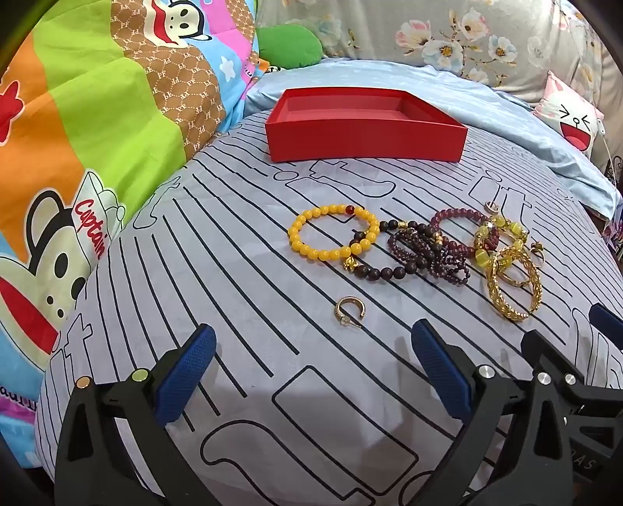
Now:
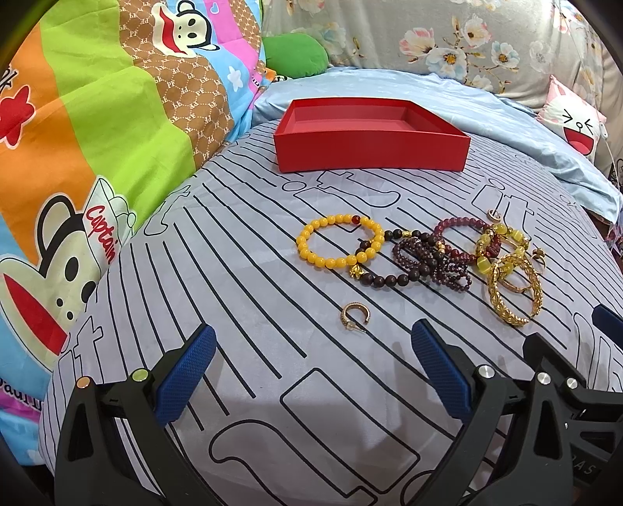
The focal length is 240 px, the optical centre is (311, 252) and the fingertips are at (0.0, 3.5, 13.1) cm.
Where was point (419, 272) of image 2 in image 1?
[416, 264]
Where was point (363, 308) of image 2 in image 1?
[358, 302]
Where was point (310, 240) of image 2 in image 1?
[302, 231]
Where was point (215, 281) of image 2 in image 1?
[205, 276]
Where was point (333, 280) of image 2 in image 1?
[327, 272]
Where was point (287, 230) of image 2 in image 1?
[279, 221]
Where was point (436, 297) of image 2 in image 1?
[434, 290]
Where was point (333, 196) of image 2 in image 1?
[327, 186]
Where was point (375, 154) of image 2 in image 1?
[369, 144]
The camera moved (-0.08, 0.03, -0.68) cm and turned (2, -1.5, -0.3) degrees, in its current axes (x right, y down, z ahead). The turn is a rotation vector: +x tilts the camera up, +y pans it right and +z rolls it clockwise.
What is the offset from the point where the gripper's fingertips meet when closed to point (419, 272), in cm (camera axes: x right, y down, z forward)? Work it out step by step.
Same point in image 1: (416, 264)
Lens distortion: small
Without the rotation = (416, 264) rotated by (-2, 1.5, 0.3) degrees = (424, 273)
Parallax in x = 424 - 419 = 5 px, too small to triangulate
Estimated depth ~ 14.7 cm
Right of the camera ~ 7.1 cm
Down from the camera ~ 1.3 cm
From the fingertips = (right, down, depth) - fingertips = (7.1, 1.3, 14.7) - (0.0, 3.5, 13.1) = (7.1, -2.2, 1.6) cm
Would closing now pinch that exact spot? no
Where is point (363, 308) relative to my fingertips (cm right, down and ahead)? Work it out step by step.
Same point in image 1: (358, 302)
Lens distortion: small
Without the rotation = (358, 302) rotated by (-2, 1.5, 0.3) degrees = (365, 311)
Parallax in y = 311 - 308 = 3 px, too small to triangulate
Estimated depth ~ 14.5 cm
Right of the camera ~ 3.3 cm
Down from the camera ~ 3.5 cm
From the fingertips = (right, down, depth) - fingertips = (3.3, 3.5, 14.5) - (0.0, 3.5, 13.1) = (3.3, 0.0, 1.4) cm
Would closing now pinch that exact spot? maybe
